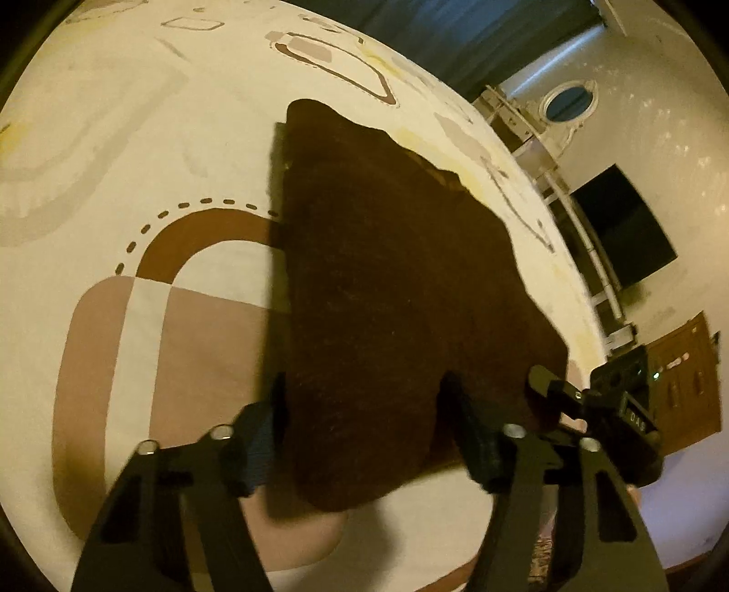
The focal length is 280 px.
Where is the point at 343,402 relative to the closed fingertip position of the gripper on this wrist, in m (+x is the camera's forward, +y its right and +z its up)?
(-0.040, -0.008, 0.002)

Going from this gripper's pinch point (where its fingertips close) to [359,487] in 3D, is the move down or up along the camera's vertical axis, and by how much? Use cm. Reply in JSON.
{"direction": "down", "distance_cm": 3.0}

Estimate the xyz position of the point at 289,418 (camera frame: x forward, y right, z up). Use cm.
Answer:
(9.5, -2.9, -4.1)

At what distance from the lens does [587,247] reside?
4.208 ft

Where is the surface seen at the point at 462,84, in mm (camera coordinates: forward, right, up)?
(2027, 965, 2255)

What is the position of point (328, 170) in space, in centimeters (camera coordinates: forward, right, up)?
(14.2, -2.2, 7.7)

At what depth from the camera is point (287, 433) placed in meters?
0.10

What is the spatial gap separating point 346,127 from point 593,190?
2.07 meters

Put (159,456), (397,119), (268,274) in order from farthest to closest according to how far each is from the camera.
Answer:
(397,119) → (268,274) → (159,456)

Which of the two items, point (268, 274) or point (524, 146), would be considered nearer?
point (268, 274)

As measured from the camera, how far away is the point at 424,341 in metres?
0.12

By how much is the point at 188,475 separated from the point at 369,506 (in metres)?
0.08

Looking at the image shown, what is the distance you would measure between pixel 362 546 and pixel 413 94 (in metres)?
0.70

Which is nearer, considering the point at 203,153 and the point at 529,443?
the point at 529,443

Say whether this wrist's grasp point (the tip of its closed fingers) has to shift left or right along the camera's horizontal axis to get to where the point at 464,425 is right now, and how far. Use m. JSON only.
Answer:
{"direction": "right", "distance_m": 0.034}

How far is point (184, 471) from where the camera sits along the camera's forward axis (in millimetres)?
54

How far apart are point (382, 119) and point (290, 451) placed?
358 mm

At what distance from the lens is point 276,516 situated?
81mm

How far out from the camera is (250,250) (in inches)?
4.89

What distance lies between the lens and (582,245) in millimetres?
1370

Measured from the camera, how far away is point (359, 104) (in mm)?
286

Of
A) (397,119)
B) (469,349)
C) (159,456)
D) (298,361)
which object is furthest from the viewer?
(397,119)

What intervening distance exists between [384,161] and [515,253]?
9.80 inches

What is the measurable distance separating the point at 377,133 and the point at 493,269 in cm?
16.4

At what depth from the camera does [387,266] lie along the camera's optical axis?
12.2cm

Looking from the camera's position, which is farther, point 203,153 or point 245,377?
point 203,153

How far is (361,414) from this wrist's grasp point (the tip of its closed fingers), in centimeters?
3.9
